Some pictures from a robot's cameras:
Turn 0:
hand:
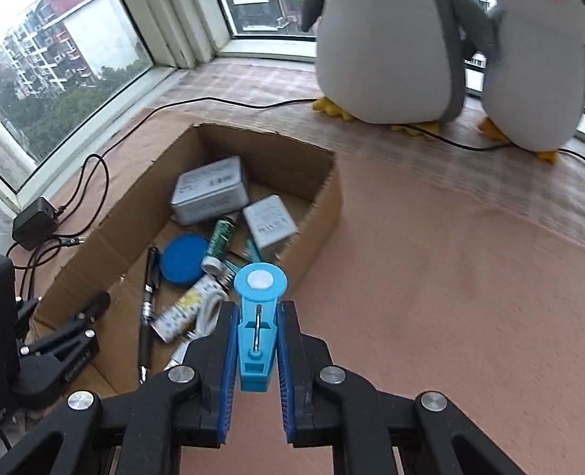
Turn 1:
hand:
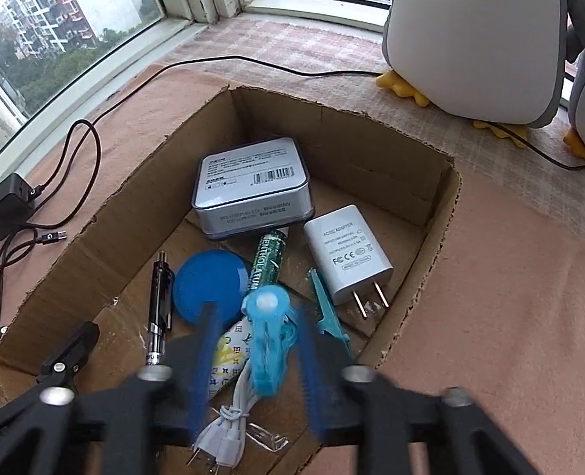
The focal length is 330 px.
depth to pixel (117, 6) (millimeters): 339
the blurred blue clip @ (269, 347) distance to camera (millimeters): 143
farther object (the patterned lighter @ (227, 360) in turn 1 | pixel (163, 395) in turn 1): patterned lighter @ (227, 360) in turn 1
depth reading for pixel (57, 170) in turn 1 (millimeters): 269
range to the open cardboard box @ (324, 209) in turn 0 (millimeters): 241
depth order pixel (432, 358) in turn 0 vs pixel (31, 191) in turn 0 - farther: pixel (31, 191) in turn 0
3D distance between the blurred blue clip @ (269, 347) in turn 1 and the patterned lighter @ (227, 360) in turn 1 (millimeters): 38
